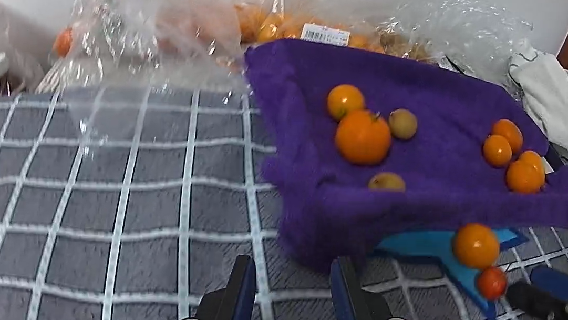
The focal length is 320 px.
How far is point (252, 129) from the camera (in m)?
0.25
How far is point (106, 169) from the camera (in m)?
0.20
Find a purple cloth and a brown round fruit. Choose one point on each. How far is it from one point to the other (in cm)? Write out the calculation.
Purple cloth: pixel (331, 216), depth ≈ 16.7 cm
Brown round fruit: pixel (383, 180), depth ≈ 21.0 cm
Difference in the image plane ≈ 4.5 cm
Depth difference = 21.0 - 16.7 = 4.3 cm
Straight-line distance = sqrt(difference in the image plane^2 + depth difference^2) = sqrt(4.5^2 + 4.3^2) = 6.2 cm
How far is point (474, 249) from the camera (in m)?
0.19
